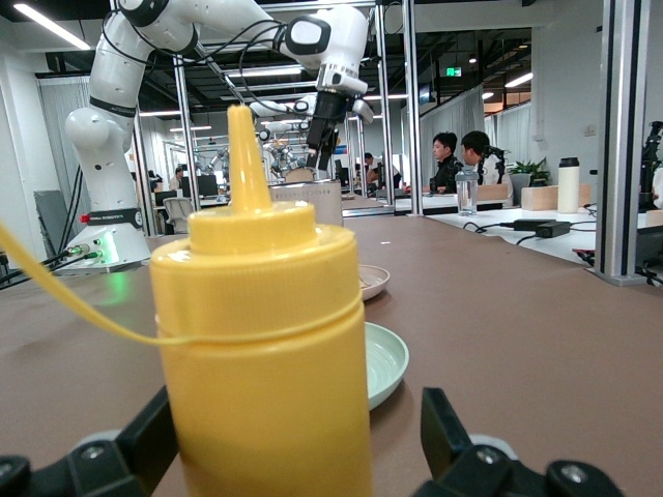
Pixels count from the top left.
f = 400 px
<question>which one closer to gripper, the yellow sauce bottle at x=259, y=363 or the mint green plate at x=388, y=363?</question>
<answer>the yellow sauce bottle</answer>
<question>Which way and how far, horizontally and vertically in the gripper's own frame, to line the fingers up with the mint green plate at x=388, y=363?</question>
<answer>right: 6.2 cm / down: 6.6 cm</answer>
